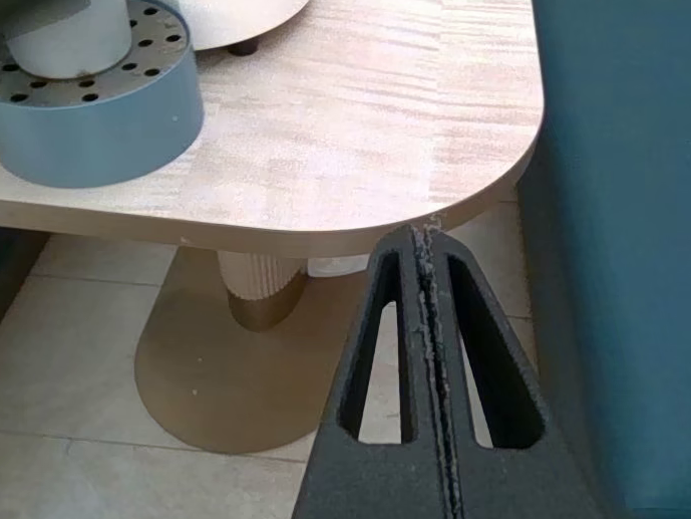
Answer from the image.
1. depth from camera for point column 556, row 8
Roughly 109.3 centimeters from the viewpoint.
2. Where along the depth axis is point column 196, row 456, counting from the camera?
About 97.9 centimeters.
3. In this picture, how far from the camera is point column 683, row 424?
It's about 56.3 centimeters away.
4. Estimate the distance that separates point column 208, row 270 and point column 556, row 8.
Just about 76.7 centimeters.
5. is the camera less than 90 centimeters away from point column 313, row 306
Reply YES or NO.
NO.
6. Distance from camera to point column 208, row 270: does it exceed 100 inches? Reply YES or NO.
NO.
